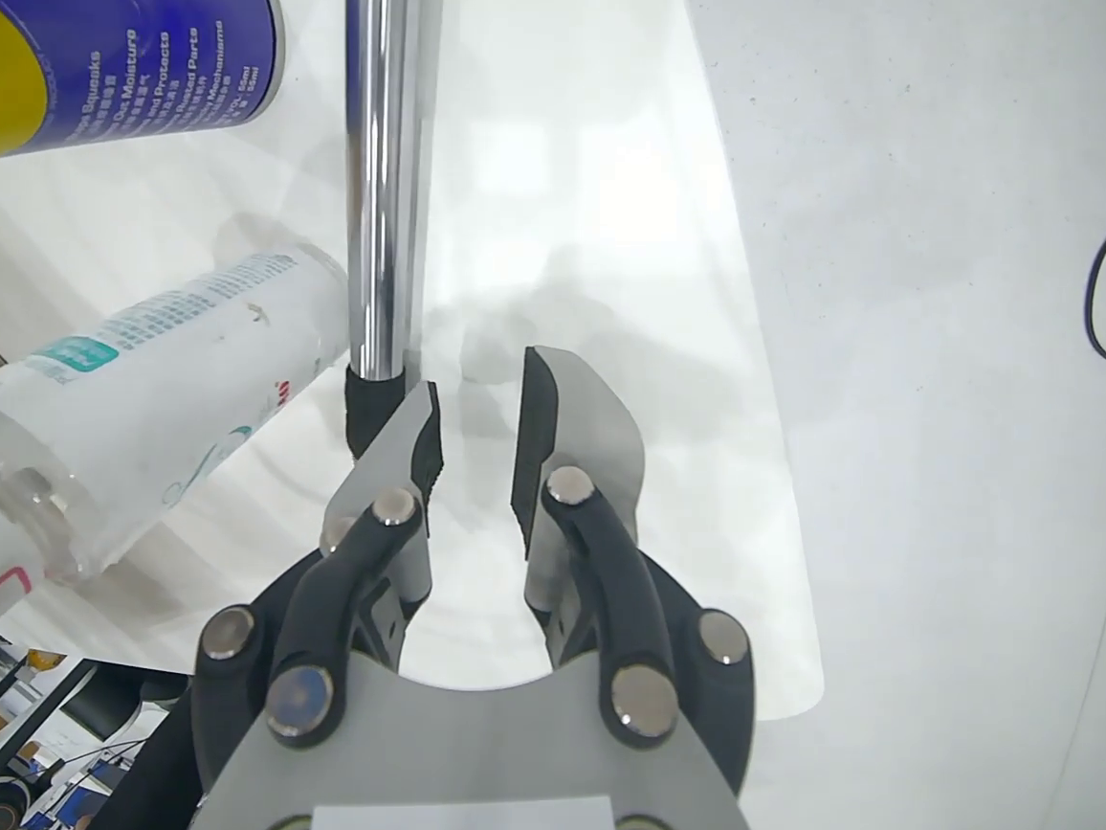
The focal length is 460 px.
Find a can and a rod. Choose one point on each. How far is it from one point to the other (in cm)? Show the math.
Can: pixel (88, 21), depth ≈ 6.9 cm
Rod: pixel (385, 145), depth ≈ 10.7 cm
Gap in the image plane ≈ 4.0 cm
Depth gap = 10.7 - 6.9 = 3.8 cm
Distance = √(gap in the image plane² + depth gap²) = √(4.0² + 3.8²) = 5.5 cm
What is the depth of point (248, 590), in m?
0.270
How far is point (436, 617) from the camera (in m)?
0.227
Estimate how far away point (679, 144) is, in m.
0.098
